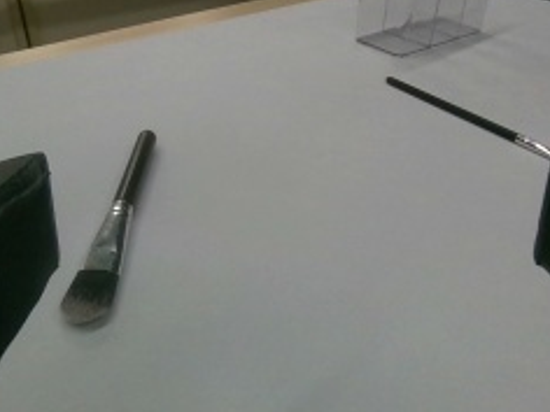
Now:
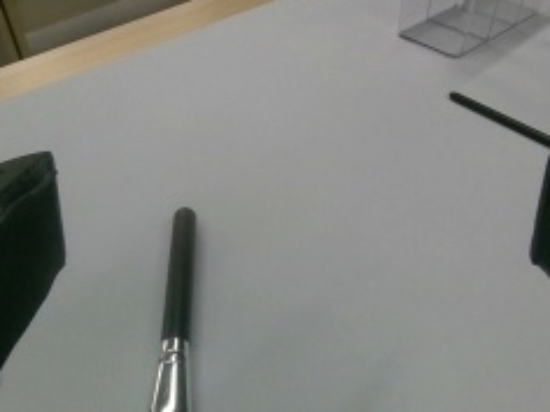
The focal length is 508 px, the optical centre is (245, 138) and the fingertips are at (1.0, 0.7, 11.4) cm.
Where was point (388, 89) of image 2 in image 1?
[338, 75]
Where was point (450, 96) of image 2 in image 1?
[387, 80]
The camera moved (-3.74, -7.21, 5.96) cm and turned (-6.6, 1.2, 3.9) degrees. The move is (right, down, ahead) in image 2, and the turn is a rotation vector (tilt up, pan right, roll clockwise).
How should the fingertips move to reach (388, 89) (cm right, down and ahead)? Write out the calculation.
In image 1: (338, 75)
Lens distortion: small
Corrected for the turn = (338, 75) rotated by (6.6, -1.2, -3.9) degrees = (322, 9)
Disparity in y = 9 - 89 = -80 px
Pixels from centre = 9 - 138 = -129 px
Depth = (focal length × move down - pixels from centre × move ahead) / disparity = (508 × (-7.21) - (-129) × 5.96) / (-80) = (-3662.68 - (-768.84)) / (-80) = -2893.84 / (-80) = 36.2 cm
Right of the camera = (x - centre x) × depth / focal length = (388 - 245) × 36.2 / 508 = 10.2 cm
Down from the camera = (y - centre y) × depth / focal length = (89 - 138) × 36.2 / 508 = -3.5 cm
Offset = (right, down, depth) - fingertips = (10.2, -3.5, 36.2) - (1.0, 0.7, 11.4) = (9.2, -4.2, 24.8) cm
Between the fingers? no
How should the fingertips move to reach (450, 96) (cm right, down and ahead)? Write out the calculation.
In image 1: (387, 80)
Lens distortion: small
Corrected for the turn = (387, 80) rotated by (6.6, -1.2, -3.9) degrees = (372, 11)
Disparity in y = 11 - 96 = -85 px
Pixels from centre = 11 - 138 = -127 px
Depth = (focal length × move down - pixels from centre × move ahead) / disparity = (508 × (-7.21) - (-127) × 5.96) / (-85) = (-3662.68 - (-756.92)) / (-85) = -2905.76 / (-85) = 34.2 cm
Right of the camera = (x - centre x) × depth / focal length = (450 - 245) × 34.2 / 508 = 13.8 cm
Down from the camera = (y - centre y) × depth / focal length = (96 - 138) × 34.2 / 508 = -2.8 cm
Offset = (right, down, depth) - fingertips = (13.8, -2.8, 34.2) - (1.0, 0.7, 11.4) = (12.8, -3.5, 22.8) cm
Between the fingers? no
